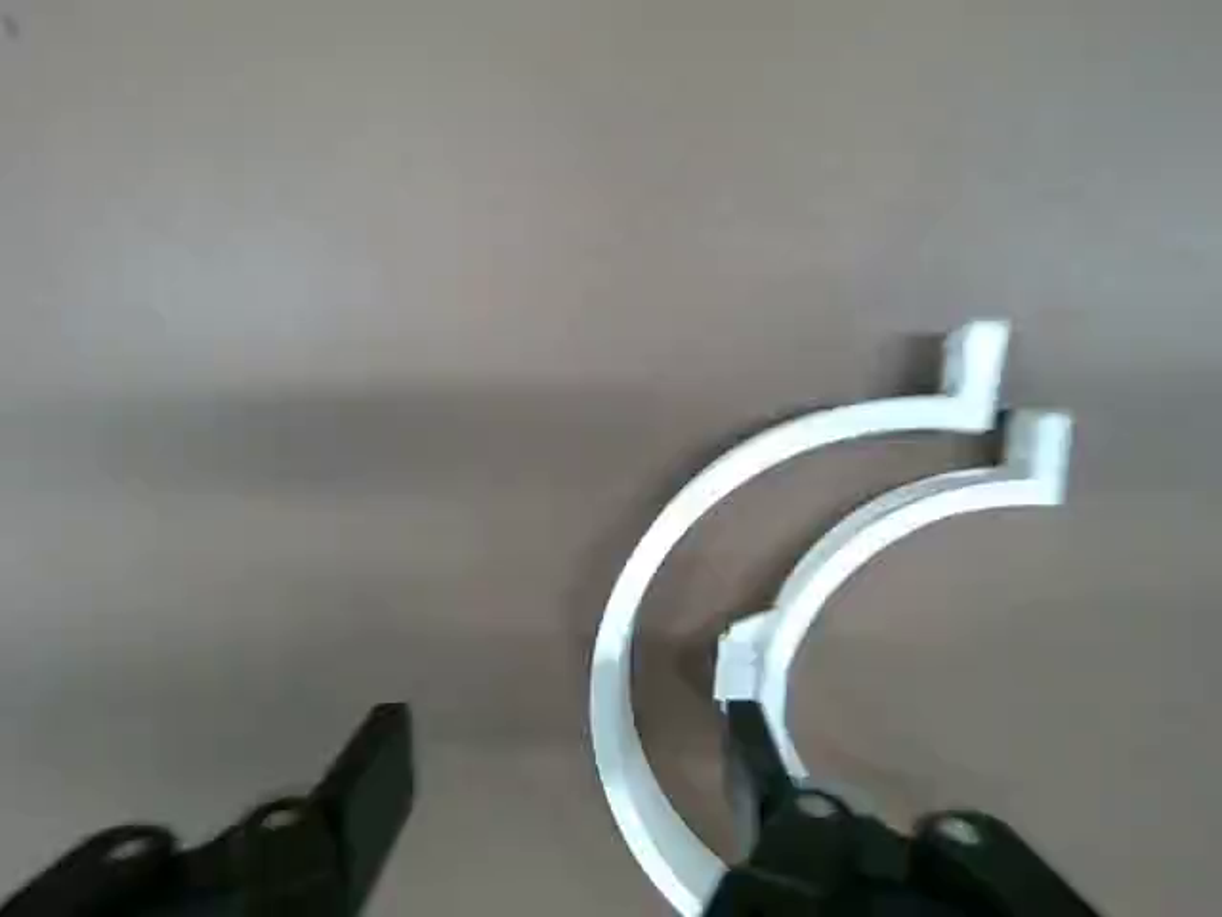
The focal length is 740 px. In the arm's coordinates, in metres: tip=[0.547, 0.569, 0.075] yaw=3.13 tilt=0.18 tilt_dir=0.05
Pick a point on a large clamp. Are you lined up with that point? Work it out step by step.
Large clamp: at (615, 650)
Where the gripper would land: (607, 652)
Gap right in the image ≈ 0.003 m
Gap up in the image ≈ 0.000 m
Image right, in the arm's axes = (cos(yaw), sin(yaw)) = (cos(3.13), sin(3.13)) = (-1.000, 0.012)
Image up, in the arm's axes = (-sin(yaw), cos(yaw)) = (-0.012, -1.000)
Move = gap right * image right + gap up * image up = 0.003 * (-1.000, 0.012) + 0.000 * (-0.012, -1.000) = (-0.003, 0.000) m
Target = tip + move = (0.547, 0.569) + (-0.003, 0.000) = (0.544, 0.569) m
Distance to move = sqrt((-0.003)^2 + 0.000^2) = 0.003 m
Lined up (within 0.02 m)? 0.003 < 0.02, so yes
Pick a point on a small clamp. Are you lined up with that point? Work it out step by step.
Small clamp: at (877, 528)
Where the gripper would land: (607, 652)
Gap right in the image ≈ 0.067 m
Gap up in the image ≈ 0.035 m
Image right, in the arm's axes = (cos(yaw), sin(yaw)) = (cos(3.13), sin(3.13)) = (-1.000, 0.012)
Image up, in the arm's axes = (-sin(yaw), cos(yaw)) = (-0.012, -1.000)
Move = gap right * image right + gap up * image up = 0.067 * (-1.000, 0.012) + 0.035 * (-0.012, -1.000) = (-0.067, -0.034) m
Target = tip + move = (0.547, 0.569) + (-0.067, -0.034) = (0.480, 0.535) m
Distance to move = sqrt((-0.067)^2 + (-0.034)^2) = 0.075 m
Lined up (within 0.02 m)? 0.075 >= 0.02, so no
